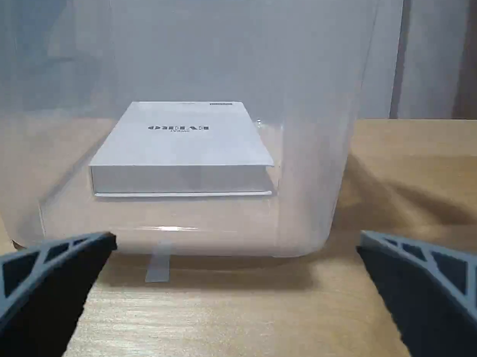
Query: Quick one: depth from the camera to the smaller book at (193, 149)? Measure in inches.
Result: 8.7 in.
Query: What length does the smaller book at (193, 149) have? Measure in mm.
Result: 102 mm.
